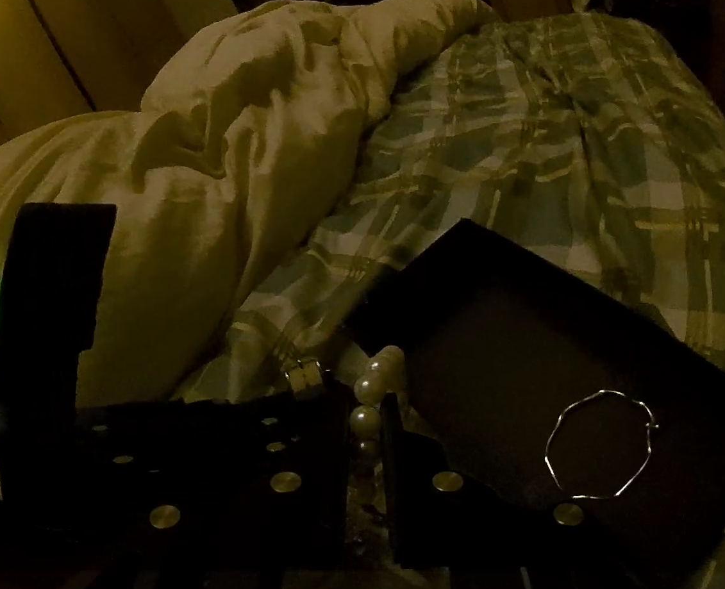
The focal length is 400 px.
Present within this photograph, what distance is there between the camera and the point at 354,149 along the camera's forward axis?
40.8 centimetres

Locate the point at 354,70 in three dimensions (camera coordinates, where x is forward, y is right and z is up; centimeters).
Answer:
(44.8, -1.1, 28.8)

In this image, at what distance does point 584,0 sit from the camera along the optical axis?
88.8 centimetres

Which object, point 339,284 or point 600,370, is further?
point 339,284

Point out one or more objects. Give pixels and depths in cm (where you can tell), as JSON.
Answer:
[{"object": "thin silver bangle", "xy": [599, 446]}, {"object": "plaid sheet", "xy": [588, 145], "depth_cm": 23.0}, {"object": "bunched cream duvet", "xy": [234, 145], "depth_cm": 32.3}, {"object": "watch buckle", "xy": [306, 375], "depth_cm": 19.3}, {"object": "tray", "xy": [522, 324], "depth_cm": 20.0}, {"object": "pearl bracelet", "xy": [366, 421]}]

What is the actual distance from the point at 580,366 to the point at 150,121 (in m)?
0.39

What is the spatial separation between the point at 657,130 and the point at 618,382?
209 millimetres

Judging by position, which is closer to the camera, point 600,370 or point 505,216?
point 600,370

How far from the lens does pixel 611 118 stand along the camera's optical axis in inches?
9.44

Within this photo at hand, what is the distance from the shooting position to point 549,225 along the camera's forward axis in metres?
0.23

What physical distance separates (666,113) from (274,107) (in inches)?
14.68

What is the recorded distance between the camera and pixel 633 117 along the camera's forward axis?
9.09 inches

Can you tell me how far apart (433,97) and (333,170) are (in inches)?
7.22

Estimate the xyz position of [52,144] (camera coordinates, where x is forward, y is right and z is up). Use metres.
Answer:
(0.280, -0.309, 0.152)

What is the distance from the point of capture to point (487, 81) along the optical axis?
413 millimetres

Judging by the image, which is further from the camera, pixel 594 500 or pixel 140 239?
pixel 140 239

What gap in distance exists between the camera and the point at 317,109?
37.6cm

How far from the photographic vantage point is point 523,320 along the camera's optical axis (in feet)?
0.66
